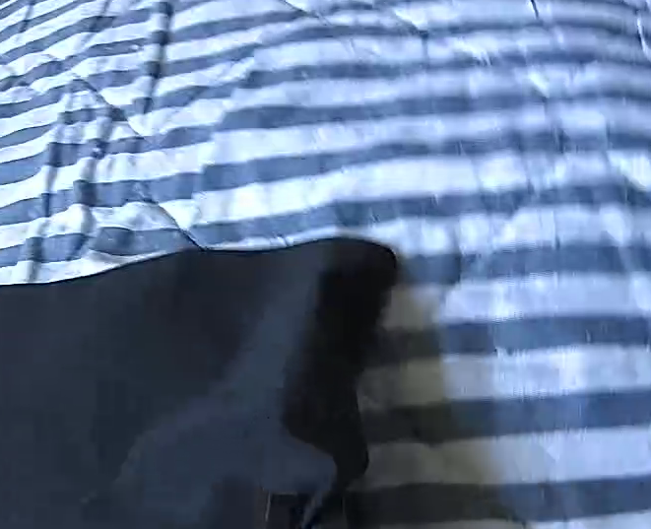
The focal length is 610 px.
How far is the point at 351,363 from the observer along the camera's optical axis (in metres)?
0.172

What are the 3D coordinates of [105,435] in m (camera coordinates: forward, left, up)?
(0.172, 0.067, -0.051)

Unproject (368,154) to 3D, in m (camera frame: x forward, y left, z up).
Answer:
(0.221, -0.016, 0.040)

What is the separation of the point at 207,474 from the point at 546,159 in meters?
0.155

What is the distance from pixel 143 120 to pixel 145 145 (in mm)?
16

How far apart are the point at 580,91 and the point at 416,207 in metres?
0.089

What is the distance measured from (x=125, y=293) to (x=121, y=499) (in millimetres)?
67

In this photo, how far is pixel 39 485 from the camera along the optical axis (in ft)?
0.546

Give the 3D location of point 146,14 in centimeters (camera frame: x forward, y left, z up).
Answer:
(29.7, 9.3, 13.6)

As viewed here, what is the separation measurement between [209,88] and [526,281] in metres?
0.156

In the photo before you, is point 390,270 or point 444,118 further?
point 444,118

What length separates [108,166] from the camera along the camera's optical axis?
24.2 cm

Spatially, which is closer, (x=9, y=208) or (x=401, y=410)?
(x=401, y=410)

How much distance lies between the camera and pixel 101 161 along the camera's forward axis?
0.245 meters

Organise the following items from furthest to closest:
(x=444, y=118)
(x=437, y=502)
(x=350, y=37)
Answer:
(x=350, y=37)
(x=444, y=118)
(x=437, y=502)

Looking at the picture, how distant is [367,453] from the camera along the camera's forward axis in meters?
0.160

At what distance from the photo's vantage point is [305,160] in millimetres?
224

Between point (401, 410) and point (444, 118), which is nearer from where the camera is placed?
point (401, 410)

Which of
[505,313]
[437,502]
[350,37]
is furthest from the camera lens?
[350,37]

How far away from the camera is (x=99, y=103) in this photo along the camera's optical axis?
10.45 inches

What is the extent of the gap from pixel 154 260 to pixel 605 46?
0.204 m

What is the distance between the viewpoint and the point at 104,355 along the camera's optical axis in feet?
0.603

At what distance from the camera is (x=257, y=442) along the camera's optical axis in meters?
0.156
